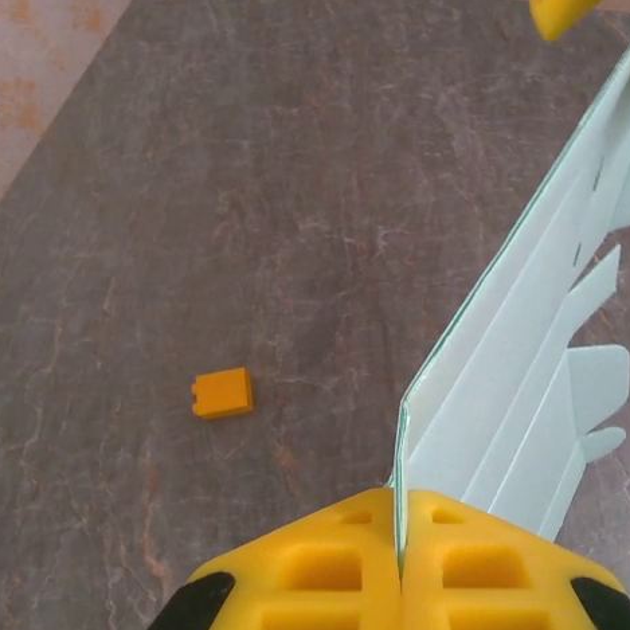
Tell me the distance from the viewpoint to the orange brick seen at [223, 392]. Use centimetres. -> 40.4 cm.
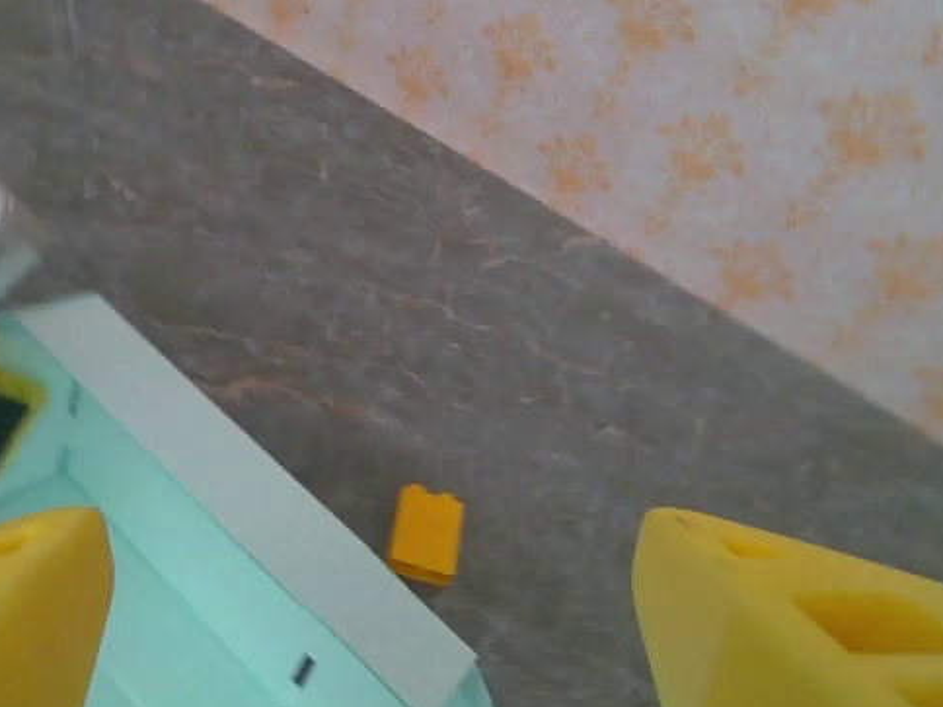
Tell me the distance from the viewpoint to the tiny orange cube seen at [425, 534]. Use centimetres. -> 37.0 cm.
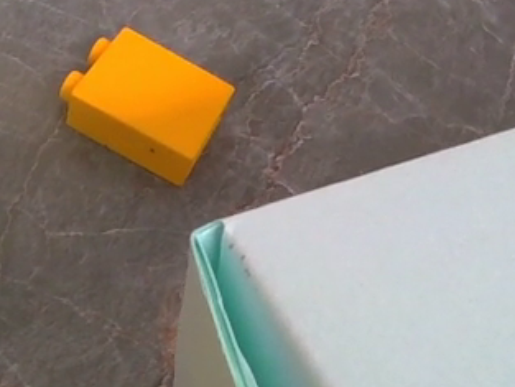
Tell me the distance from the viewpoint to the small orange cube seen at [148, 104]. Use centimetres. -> 18.3 cm.
